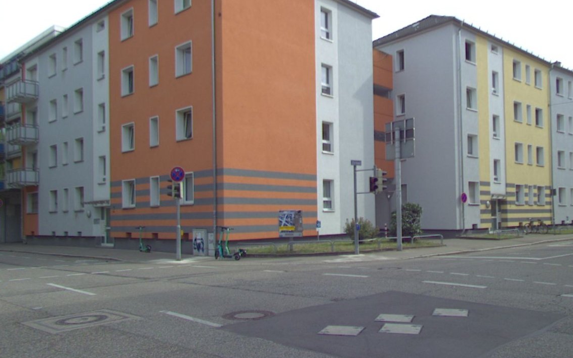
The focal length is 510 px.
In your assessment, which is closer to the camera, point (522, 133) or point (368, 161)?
point (368, 161)

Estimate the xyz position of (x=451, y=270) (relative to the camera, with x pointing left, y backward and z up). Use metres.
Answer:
(-4.78, -14.07, -2.57)

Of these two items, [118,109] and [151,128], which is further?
[118,109]

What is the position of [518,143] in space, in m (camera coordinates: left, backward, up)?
(-15.61, -32.73, 2.34)

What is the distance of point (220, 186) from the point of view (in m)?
20.4

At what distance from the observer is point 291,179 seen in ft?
75.2

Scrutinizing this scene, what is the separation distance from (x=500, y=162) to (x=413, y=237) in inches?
484

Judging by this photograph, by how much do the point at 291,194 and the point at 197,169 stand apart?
4.25 m

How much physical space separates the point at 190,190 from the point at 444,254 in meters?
11.5

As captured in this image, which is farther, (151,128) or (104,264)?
(151,128)

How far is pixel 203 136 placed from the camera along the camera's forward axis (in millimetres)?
21497

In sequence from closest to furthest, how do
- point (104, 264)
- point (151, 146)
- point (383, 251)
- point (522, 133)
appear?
point (383, 251) → point (104, 264) → point (151, 146) → point (522, 133)

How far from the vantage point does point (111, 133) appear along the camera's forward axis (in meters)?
27.5

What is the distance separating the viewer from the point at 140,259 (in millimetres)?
23114

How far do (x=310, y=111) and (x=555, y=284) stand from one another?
15.1 metres

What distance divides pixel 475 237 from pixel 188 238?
16936 millimetres

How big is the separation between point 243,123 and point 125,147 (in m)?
8.41

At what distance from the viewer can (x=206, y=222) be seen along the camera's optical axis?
21.1 m

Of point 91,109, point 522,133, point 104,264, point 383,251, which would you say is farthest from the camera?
point 522,133

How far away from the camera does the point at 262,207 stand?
21598 millimetres

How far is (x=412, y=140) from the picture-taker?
2041 cm

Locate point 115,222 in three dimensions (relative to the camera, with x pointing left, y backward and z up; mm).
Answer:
(8636, -26803, -2153)

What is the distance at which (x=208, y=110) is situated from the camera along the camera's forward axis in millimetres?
21236
